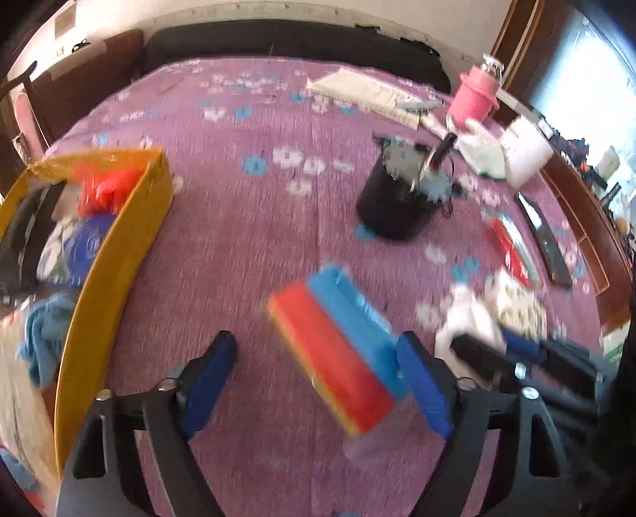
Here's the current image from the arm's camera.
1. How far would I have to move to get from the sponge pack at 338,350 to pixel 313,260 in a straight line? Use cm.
about 6.5 cm
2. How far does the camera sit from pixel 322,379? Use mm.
about 100 mm
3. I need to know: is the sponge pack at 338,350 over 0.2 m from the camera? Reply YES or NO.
NO
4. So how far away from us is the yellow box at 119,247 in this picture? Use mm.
about 100 mm
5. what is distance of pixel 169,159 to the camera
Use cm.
about 18.0 cm
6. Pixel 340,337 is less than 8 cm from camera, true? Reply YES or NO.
NO
